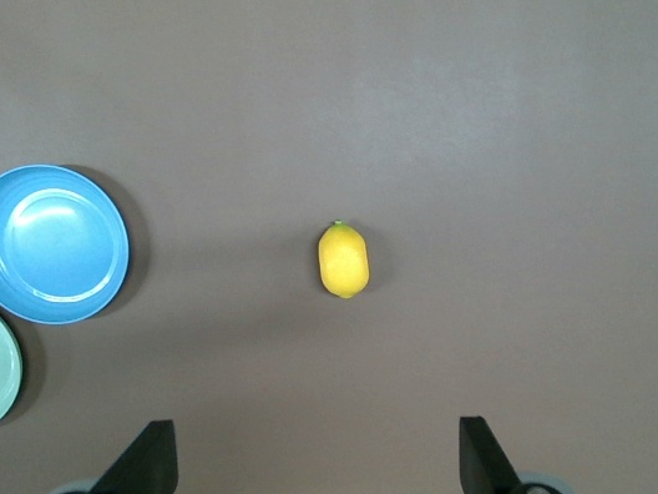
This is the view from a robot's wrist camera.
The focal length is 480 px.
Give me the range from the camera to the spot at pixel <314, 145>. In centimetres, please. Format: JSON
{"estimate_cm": 58.9}

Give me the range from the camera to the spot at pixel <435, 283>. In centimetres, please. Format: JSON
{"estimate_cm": 60.8}

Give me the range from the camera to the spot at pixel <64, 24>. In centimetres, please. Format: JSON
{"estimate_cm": 58.2}

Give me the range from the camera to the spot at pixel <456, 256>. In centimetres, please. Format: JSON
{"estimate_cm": 60.1}

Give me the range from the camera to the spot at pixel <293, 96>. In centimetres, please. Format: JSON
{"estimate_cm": 58.1}

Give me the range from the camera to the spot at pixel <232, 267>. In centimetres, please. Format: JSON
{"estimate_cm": 61.8}

